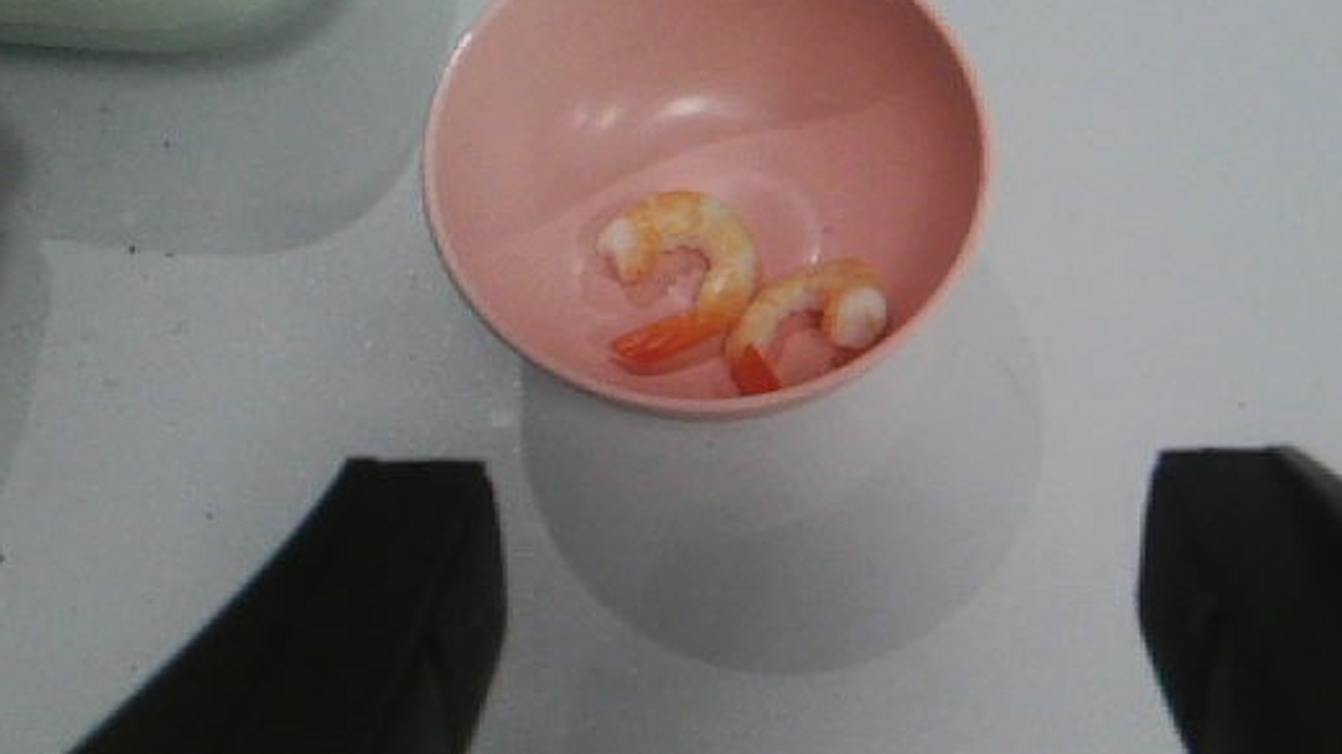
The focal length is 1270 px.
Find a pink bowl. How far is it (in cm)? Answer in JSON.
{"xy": [731, 58], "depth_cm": 35.3}
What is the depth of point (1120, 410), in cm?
33.8
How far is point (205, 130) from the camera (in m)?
0.37
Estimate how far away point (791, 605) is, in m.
0.31
